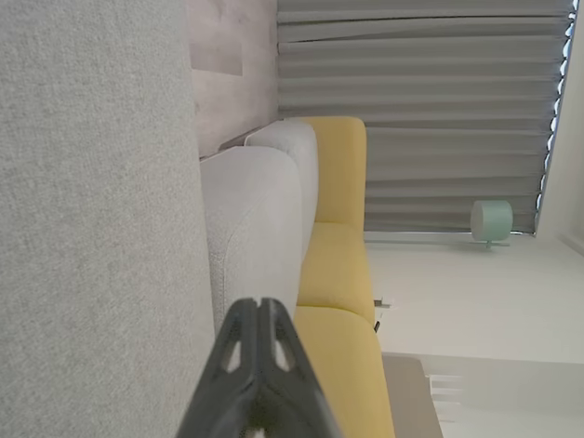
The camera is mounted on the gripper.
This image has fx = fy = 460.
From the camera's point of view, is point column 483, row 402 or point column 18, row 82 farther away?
point column 483, row 402
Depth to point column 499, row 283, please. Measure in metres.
2.63
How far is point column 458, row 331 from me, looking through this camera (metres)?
2.12
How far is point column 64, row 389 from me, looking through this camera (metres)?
0.21
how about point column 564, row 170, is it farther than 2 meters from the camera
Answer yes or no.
yes
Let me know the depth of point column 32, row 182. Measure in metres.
0.20
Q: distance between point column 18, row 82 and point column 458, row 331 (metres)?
2.20
